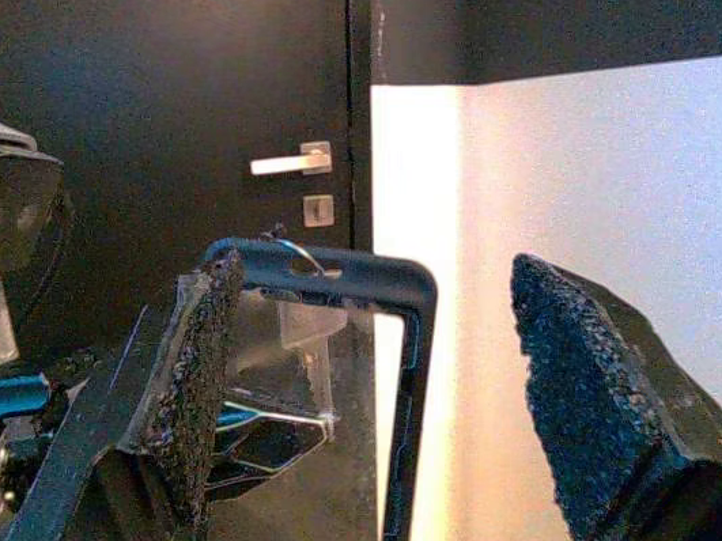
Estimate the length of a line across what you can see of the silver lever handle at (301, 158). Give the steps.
Actual size ~ 13.2 cm
Opposite edges: (250, 164), (331, 156)
Size in pixels = sqrt((331 - 250)**2 + (164 - 156)**2) = 81 px
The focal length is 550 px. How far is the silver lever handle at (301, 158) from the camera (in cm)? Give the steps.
Distance from the camera = focal length * actual size / size in pixels = 550 * 13.2 / 81 = 89.6 cm
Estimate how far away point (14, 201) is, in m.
0.169
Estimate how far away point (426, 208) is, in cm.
97.0
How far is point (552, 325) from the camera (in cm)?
9.3
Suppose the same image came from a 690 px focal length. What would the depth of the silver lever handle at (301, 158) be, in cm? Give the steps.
Distance from the camera = focal length * actual size / size in pixels = 690 * 13.2 / 81 = 112.4 cm
